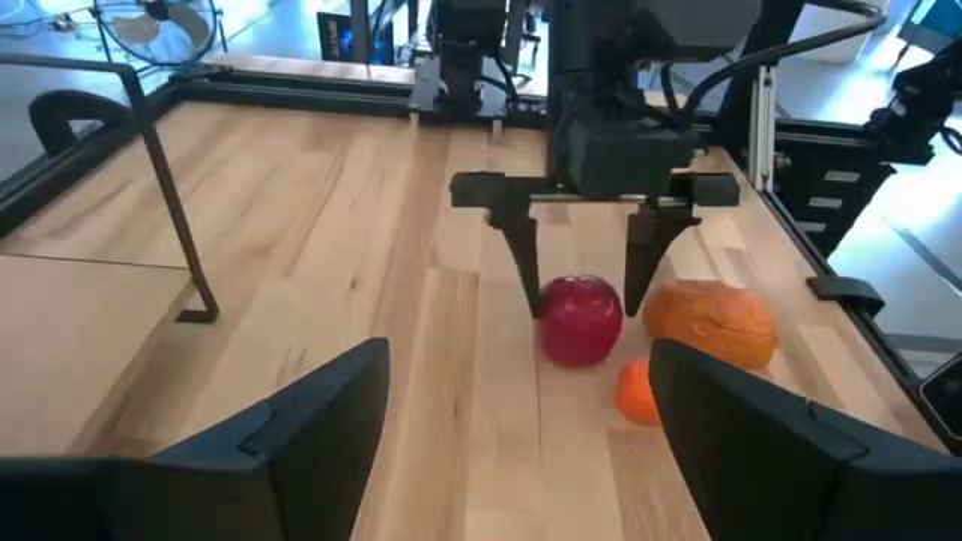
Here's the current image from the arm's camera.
I'm curious how wide the red apple is.
Options: 22.5 cm | 11.3 cm | 5.7 cm
5.7 cm
